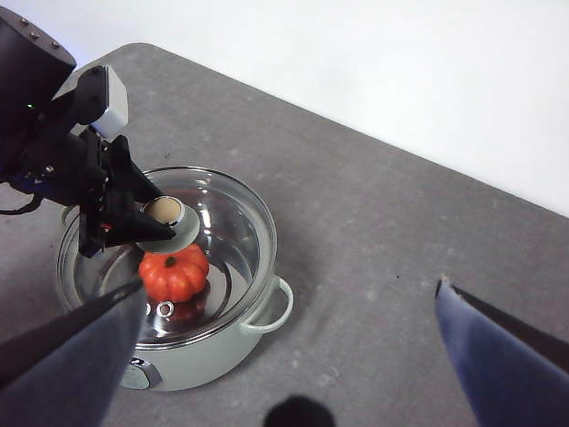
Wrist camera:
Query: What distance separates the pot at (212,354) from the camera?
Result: 43.5 cm
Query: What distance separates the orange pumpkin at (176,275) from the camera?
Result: 48.2 cm
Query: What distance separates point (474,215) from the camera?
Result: 71.1 cm
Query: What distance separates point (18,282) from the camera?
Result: 57.6 cm
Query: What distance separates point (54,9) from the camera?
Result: 108.2 cm
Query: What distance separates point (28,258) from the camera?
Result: 60.1 cm
